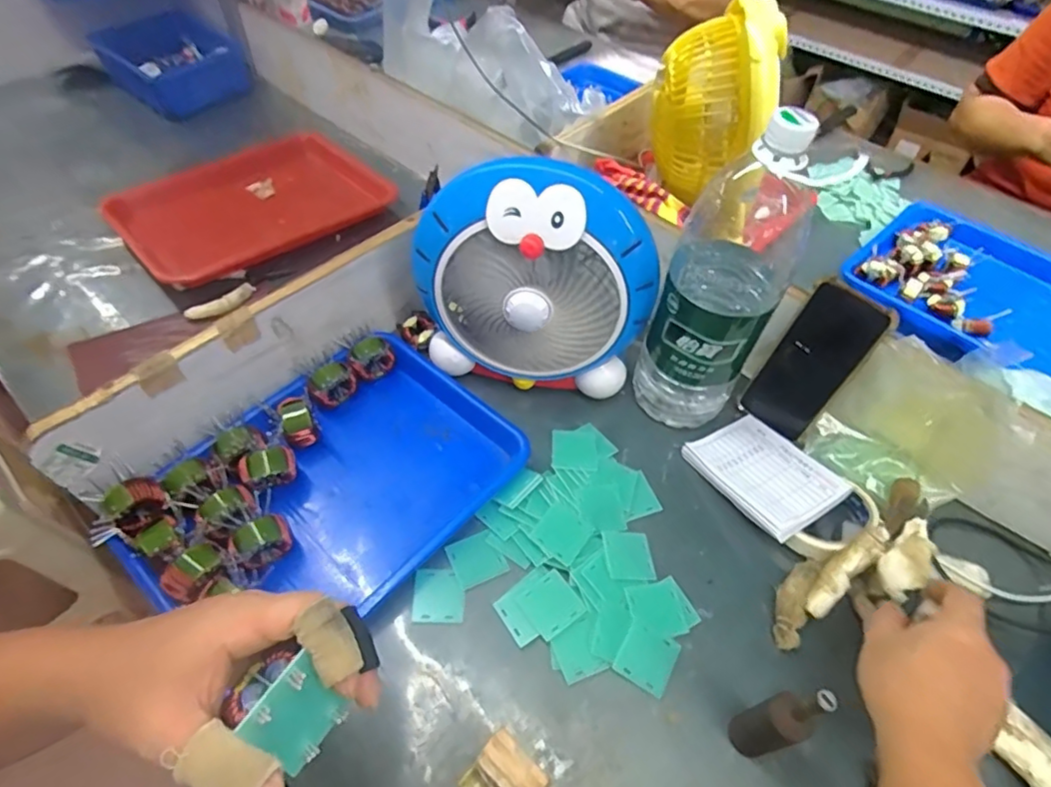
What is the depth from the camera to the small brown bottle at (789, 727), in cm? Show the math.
Opposite edges: (732, 746), (835, 695)
Physical size across the line of sight ≈ 7.9 cm
Size in pixels = √((835 - 732)² + (746 - 695)²) = 115 px
Focal length ≈ 580 px
Depth = focal length × physical size / size in pixels = 580 × 7.9 / 115 = 39.8 cm
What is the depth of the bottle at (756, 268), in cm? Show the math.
Opposite edges: (813, 115), (648, 414)
Physical size across the line of sight ≈ 31.5 cm
Size in pixels = √((813 - 648)² + (414 - 115)²) = 342 px
Depth = focal length × physical size / size in pixels = 580 × 31.5 / 342 = 53.4 cm
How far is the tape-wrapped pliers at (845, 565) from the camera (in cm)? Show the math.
Opposite edges: (916, 480), (772, 635)
Physical size across the line of sight ≈ 18.5 cm
Size in pixels = √((916 - 772)² + (635 - 480)²) = 212 px
Depth = focal length × physical size / size in pixels = 580 × 18.5 / 212 = 50.6 cm
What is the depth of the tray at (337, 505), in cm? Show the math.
Opposite edges: (157, 609), (455, 379)
Physical size across the line of sight ≈ 35.6 cm
Size in pixels = √((455 - 157)² + (609 - 379)²) = 376 px
Depth = focal length × physical size / size in pixels = 580 × 35.6 / 376 = 54.9 cm
